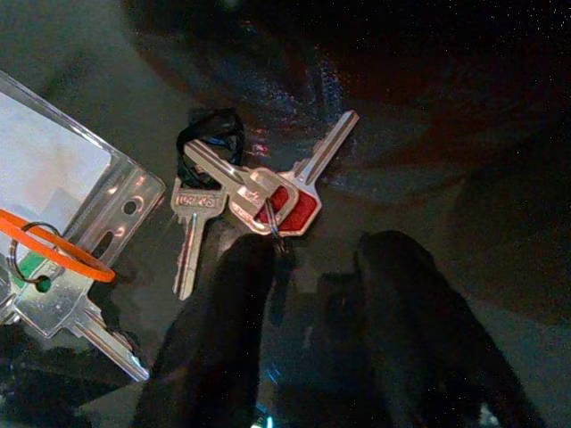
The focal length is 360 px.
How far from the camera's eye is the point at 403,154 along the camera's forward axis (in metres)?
0.122

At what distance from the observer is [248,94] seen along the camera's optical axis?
13.6 cm

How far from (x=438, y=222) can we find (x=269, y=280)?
57 millimetres

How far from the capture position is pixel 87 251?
0.413 ft

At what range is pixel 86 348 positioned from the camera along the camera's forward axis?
120 mm

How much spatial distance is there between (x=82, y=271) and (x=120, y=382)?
1.51 inches

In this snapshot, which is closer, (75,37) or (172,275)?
(172,275)

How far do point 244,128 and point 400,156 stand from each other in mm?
56

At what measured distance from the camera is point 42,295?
0.122 metres

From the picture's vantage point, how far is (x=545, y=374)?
0.100 meters

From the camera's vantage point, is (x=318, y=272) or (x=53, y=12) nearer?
(x=318, y=272)

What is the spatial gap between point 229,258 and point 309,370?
47 mm

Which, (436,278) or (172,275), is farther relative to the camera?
(172,275)

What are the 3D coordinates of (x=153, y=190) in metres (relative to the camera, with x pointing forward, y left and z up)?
(0.129, 0.047, 0.007)

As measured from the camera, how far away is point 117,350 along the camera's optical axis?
118 millimetres

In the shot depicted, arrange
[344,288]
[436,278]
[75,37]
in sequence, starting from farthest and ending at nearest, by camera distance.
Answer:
[75,37], [344,288], [436,278]

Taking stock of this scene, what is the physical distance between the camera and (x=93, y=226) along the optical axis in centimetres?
12.9

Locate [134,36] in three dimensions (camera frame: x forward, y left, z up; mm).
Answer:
(149, 62, 72)

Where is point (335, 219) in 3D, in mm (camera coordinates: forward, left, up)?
(119, -17, -3)

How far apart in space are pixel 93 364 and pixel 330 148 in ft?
0.349

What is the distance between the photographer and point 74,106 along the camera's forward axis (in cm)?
14.4

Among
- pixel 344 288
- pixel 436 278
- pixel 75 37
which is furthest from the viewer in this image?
pixel 75 37

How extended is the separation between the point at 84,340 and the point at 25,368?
2.3 centimetres
